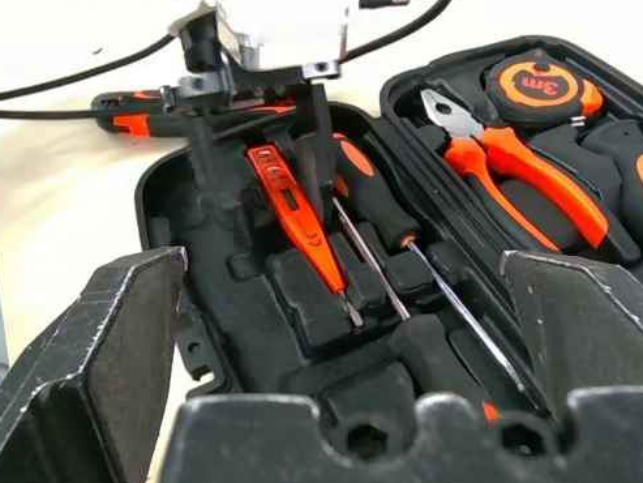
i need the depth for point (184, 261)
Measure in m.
0.105 meters
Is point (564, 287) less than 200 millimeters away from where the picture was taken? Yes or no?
yes
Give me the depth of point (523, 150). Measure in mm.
270 millimeters
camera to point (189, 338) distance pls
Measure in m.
0.215 meters
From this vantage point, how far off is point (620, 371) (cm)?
6.7 centimeters
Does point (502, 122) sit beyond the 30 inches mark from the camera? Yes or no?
no
